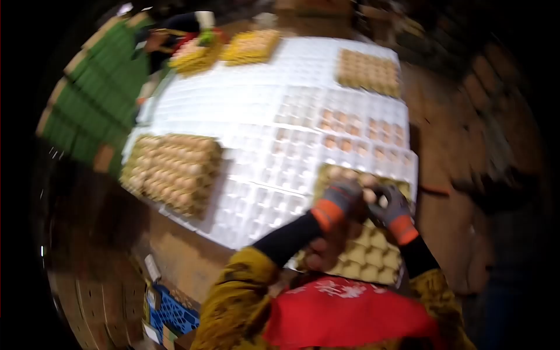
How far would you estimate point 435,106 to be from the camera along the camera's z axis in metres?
1.633

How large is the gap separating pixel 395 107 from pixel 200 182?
2.686 feet

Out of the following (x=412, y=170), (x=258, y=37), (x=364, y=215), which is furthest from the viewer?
(x=258, y=37)

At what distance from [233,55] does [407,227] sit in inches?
46.49

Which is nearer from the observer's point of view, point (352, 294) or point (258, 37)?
point (352, 294)

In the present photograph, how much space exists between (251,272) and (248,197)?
0.365m

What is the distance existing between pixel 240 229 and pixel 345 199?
1.271 ft

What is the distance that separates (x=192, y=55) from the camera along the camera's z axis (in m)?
0.826

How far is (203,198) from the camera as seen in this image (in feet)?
1.859

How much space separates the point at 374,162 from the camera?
61.0 cm

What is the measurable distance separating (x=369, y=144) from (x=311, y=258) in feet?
1.451

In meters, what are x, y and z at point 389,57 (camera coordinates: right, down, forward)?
(0.505, -0.674, 0.729)

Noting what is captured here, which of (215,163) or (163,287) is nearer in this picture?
(215,163)

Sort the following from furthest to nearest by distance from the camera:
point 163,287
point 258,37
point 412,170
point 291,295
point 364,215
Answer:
1. point 163,287
2. point 258,37
3. point 412,170
4. point 364,215
5. point 291,295

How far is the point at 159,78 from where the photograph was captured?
1008 millimetres

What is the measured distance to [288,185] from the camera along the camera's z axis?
0.609 metres

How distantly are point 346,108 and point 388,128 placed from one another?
19.5cm

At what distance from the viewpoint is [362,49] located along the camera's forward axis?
0.788 meters

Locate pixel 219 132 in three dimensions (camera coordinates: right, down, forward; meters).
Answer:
(-0.339, -0.204, 0.708)

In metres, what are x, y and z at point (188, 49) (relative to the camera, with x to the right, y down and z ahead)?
(-0.783, -0.926, 0.839)

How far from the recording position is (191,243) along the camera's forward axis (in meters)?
1.510

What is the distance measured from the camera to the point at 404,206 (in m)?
0.358

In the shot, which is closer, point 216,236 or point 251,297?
point 251,297
